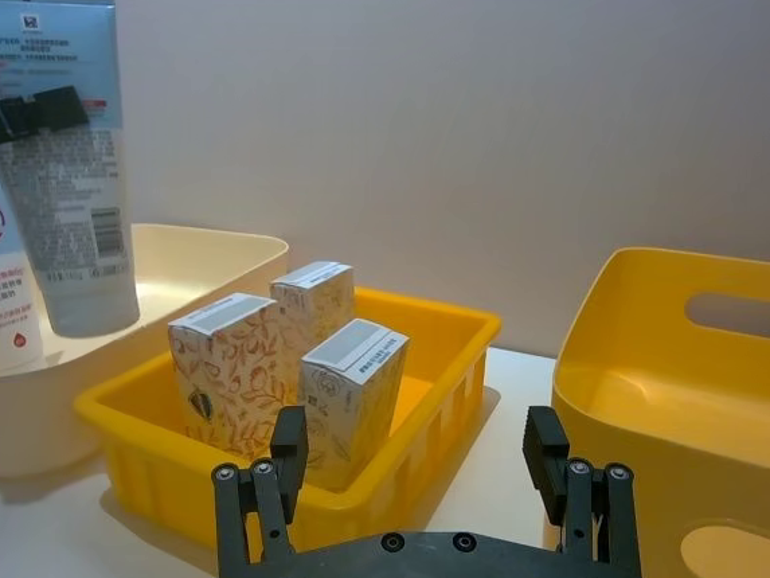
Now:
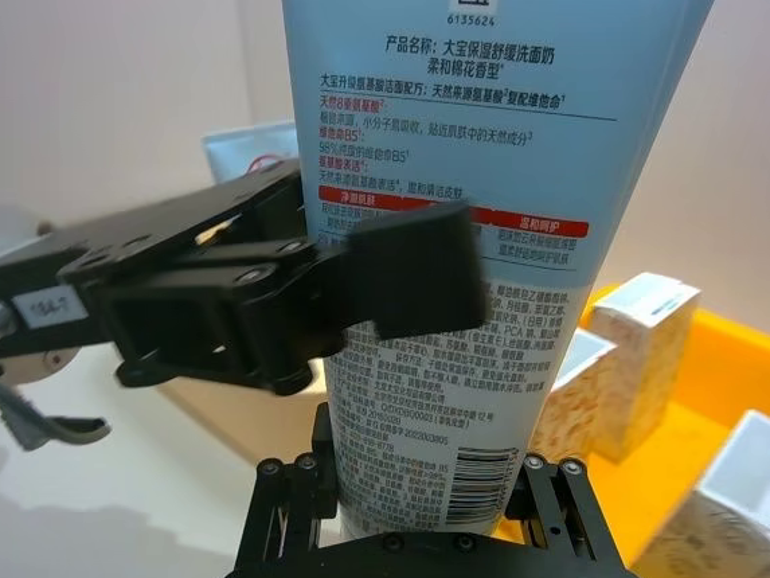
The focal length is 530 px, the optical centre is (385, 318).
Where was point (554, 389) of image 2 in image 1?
[218, 328]
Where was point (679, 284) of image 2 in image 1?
[338, 264]
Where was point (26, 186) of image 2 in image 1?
out of view
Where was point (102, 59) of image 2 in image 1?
out of view
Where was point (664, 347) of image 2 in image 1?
[332, 310]
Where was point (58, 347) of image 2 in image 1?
out of view
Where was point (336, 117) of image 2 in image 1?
moved
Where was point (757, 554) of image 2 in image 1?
[341, 390]
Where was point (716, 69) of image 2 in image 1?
[354, 120]
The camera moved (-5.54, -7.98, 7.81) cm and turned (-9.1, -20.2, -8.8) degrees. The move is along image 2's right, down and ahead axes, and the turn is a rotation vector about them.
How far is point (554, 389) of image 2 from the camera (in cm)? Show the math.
Same point in image 1: (218, 328)
Lens distortion: small
Without the rotation = (218, 328) rotated by (9.1, 20.2, 8.8) degrees = (416, 233)
Parallax in y = 233 - 389 = -156 px
Pixels from centre = 233 - 318 = -85 px
Depth = (focal length * move down - pixels from centre * move ahead) / parallax = (530 * (-7.98) - (-85) * 7.81) / (-156) = (-4229.4 - (-663.85)) / (-156) = -3565.55 / (-156) = 22.9 cm
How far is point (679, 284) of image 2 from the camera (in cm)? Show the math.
Same point in image 1: (338, 264)
Lens distortion: small
Without the rotation = (338, 264) rotated by (9.1, 20.2, 8.8) degrees = (546, 181)
Parallax in x = 546 - 679 = -133 px
Pixels from centre = 546 - 385 = 161 px
Depth = (focal length * move right - pixels from centre * move ahead) / parallax = (530 * (-5.54) - 161 * 7.81) / (-133) = (-2936.2 - 1257.41) / (-133) = -4193.61 / (-133) = 31.5 cm
